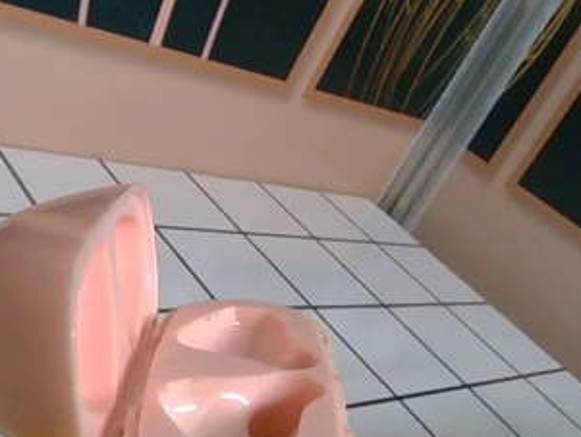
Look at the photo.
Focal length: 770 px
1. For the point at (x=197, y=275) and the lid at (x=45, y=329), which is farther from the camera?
point at (x=197, y=275)
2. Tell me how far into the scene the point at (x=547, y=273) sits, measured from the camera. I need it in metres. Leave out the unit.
0.867
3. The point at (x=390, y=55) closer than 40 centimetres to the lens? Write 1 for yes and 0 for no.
0
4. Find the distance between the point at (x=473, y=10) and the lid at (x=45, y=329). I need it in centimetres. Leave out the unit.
86.1
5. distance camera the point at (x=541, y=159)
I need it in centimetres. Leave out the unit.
88.3
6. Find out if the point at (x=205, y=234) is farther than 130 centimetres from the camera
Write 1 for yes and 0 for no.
0
